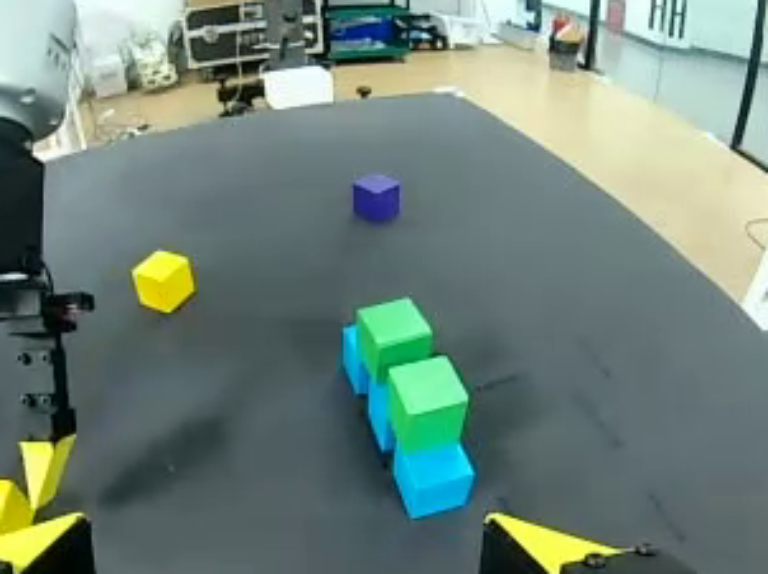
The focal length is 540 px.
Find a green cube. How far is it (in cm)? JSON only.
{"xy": [428, 392], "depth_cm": 23.2}
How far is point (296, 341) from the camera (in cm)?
35.1
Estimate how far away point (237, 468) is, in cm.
27.9
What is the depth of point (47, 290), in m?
0.226
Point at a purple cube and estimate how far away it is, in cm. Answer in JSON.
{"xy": [377, 194], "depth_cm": 43.6}
